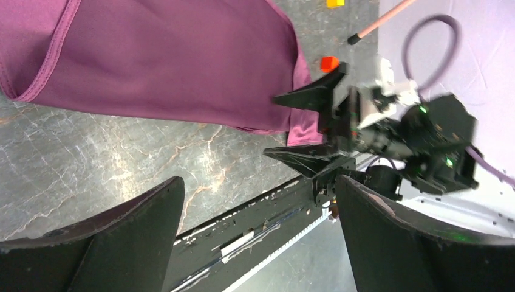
How far apart are the fingertips and the cloth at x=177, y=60? (in m) No need to be exact.
0.22
